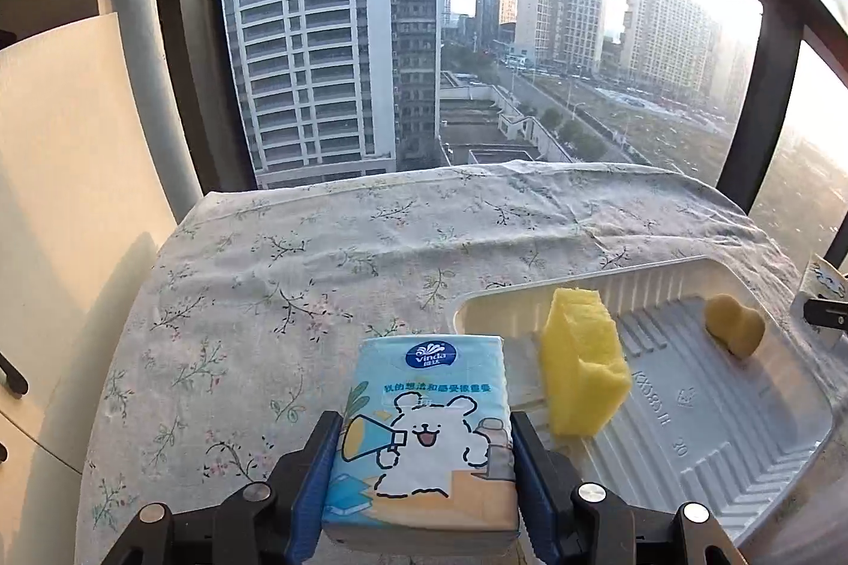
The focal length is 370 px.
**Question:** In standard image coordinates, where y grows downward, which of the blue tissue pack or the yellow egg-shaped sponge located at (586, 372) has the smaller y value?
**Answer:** The yellow egg-shaped sponge.

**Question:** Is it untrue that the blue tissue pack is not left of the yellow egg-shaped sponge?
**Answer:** Yes.

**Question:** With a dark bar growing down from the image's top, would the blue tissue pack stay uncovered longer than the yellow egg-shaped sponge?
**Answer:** Yes.

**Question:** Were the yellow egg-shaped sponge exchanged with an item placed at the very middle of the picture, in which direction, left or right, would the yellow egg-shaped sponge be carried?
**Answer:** Left.

